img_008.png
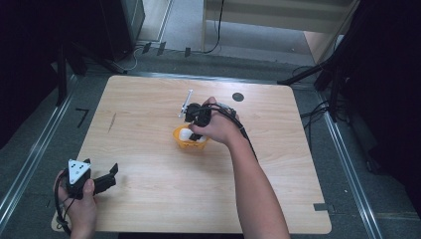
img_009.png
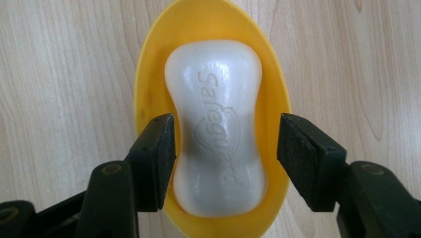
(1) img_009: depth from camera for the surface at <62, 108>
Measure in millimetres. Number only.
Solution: 158
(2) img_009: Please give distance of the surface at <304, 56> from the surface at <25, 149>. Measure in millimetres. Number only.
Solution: 219
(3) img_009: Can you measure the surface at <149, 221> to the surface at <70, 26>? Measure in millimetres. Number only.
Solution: 156
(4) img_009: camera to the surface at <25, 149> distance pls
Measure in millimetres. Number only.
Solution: 158
